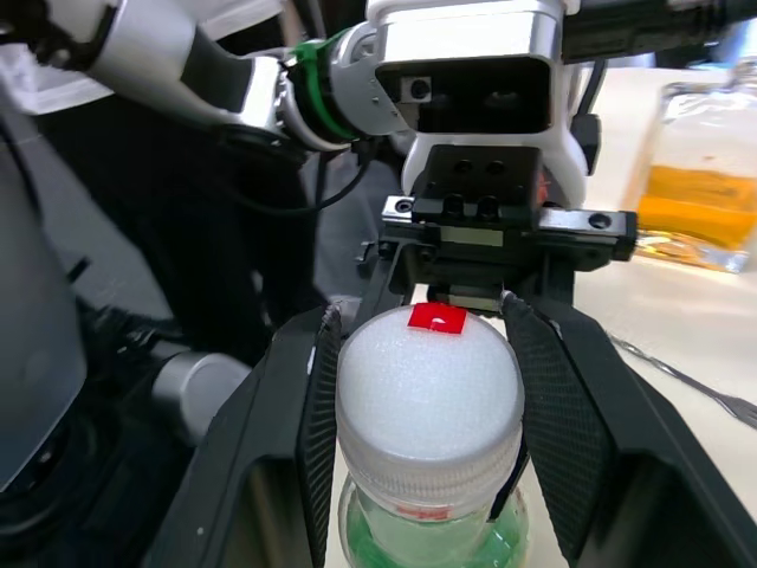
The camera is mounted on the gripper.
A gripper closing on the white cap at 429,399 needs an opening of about 33 millimeters.
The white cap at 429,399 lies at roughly 83 millimeters from the camera.
